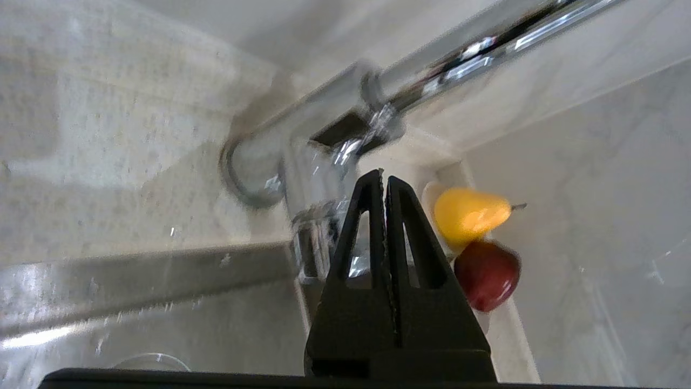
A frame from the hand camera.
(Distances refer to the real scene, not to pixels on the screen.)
Euclidean distance point (211,229) to point (458,193) ... 38.2 centimetres
nearest pick (point (458,193), point (117,147)) ... point (117,147)
distant one of point (624,151), point (162,228) ... point (624,151)
deeper object, point (627,93) vs point (214,177) ... point (627,93)
direct distance point (162,228)–point (627,93) ... 53.7 centimetres
